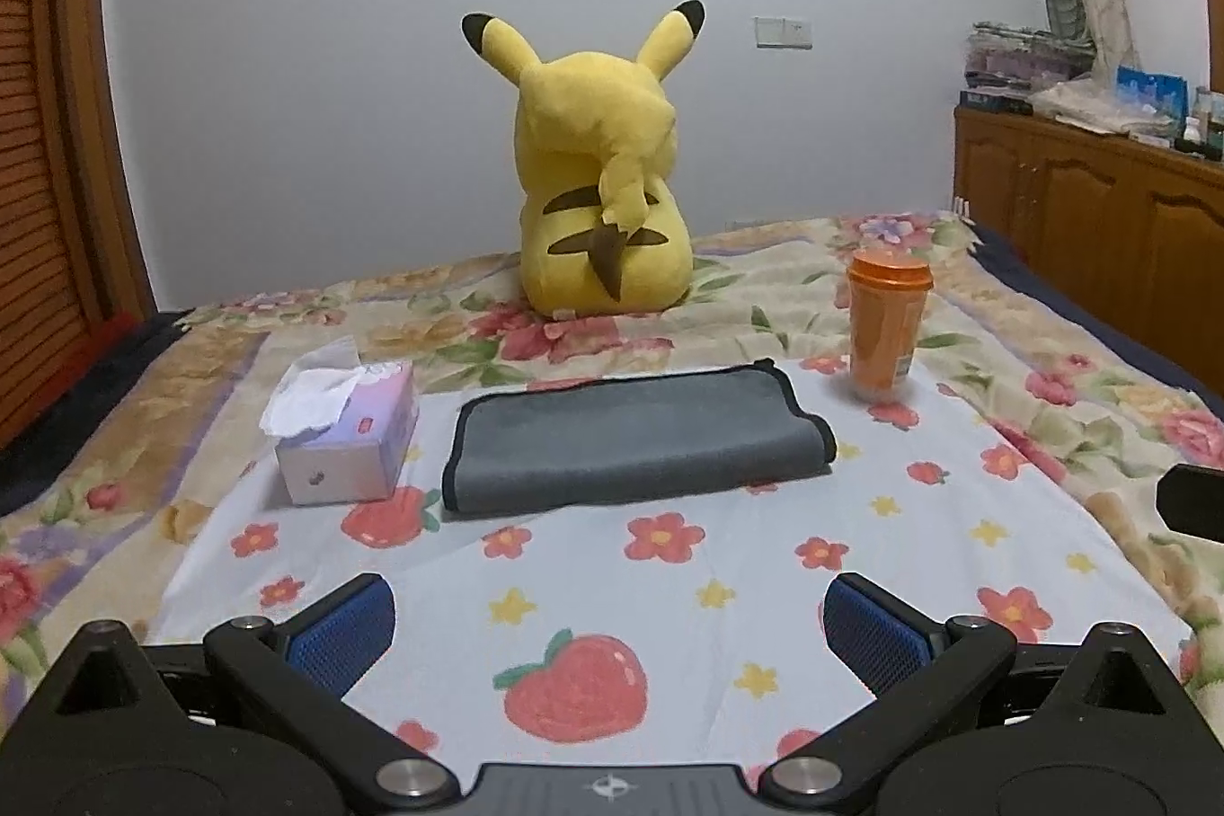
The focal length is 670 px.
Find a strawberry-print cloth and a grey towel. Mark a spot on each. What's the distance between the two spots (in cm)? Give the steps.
Strawberry-print cloth: at (654, 633), depth ≈ 37.6 cm
Grey towel: at (609, 441), depth ≈ 53.8 cm
Offset in the image plane ≈ 11.1 cm
Depth offset = 53.8 - 37.6 = 16.2 cm
Total distance = sqrt(offset in the image plane^2 + depth offset^2) = sqrt(11.1^2 + 16.2^2) = 19.6 cm
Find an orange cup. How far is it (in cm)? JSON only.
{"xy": [889, 283], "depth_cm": 54.1}
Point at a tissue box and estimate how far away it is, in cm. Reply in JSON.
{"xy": [355, 457], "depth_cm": 48.9}
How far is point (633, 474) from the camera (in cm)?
49.2
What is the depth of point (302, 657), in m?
0.101
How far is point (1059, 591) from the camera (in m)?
0.360
